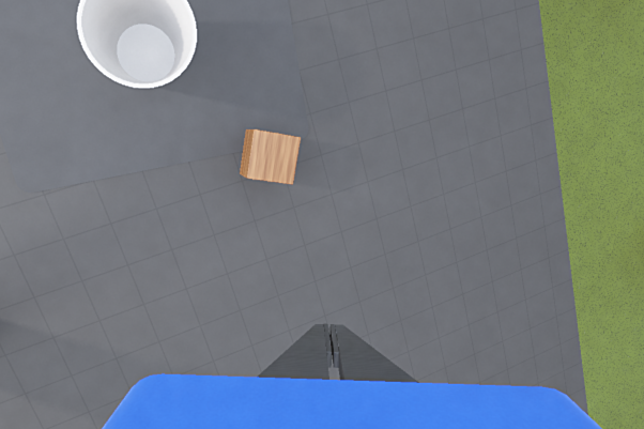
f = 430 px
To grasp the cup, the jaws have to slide left.
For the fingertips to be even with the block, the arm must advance 294 mm.
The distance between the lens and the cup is 437 mm.
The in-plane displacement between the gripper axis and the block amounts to 47 mm left and 62 mm up.
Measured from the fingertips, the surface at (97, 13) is 338 mm away.
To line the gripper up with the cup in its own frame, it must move 194 mm up.
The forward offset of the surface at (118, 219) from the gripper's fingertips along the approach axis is 298 mm.
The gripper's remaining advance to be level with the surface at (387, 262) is 402 mm.
